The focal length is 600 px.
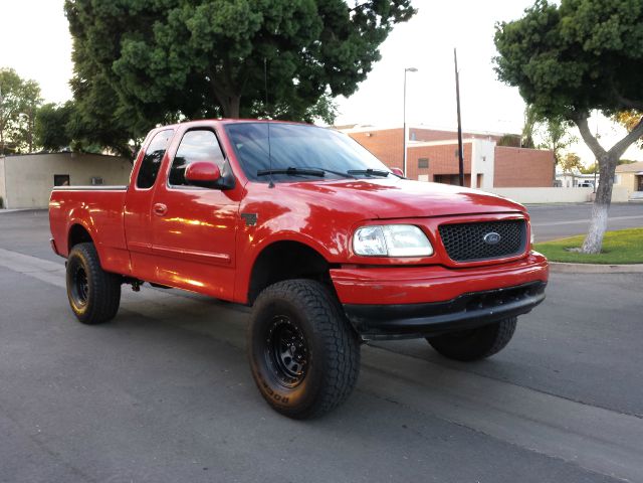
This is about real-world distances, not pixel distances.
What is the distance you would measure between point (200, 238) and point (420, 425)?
6.94ft

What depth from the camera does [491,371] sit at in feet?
15.7

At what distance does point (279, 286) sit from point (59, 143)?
133 ft

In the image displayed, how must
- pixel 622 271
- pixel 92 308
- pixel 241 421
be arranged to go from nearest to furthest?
pixel 241 421 < pixel 92 308 < pixel 622 271

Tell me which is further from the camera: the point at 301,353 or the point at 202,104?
the point at 202,104

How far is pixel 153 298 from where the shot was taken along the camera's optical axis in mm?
7992

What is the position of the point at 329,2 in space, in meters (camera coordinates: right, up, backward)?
(0.27, 8.41, -21.02)

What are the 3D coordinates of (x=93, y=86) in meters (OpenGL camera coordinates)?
(-10.50, 7.16, -27.50)

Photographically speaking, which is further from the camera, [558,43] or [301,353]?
[558,43]

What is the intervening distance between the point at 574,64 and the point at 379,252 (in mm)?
8718

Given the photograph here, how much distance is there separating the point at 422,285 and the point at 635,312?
4695 mm

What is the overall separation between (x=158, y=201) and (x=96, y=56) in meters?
18.2

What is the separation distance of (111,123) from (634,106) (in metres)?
26.2

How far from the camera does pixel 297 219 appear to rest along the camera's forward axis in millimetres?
3781

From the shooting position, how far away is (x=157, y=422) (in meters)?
3.79

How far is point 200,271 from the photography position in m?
4.65

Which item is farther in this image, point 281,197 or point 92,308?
point 92,308

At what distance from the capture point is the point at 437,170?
50.7 meters

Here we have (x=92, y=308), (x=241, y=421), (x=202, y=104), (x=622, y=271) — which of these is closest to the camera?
(x=241, y=421)

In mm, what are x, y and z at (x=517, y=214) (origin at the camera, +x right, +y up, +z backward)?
(1350, 183, -4098)

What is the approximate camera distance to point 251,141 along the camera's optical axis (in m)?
4.70

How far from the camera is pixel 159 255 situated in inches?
201

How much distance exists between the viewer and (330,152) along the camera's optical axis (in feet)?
16.3
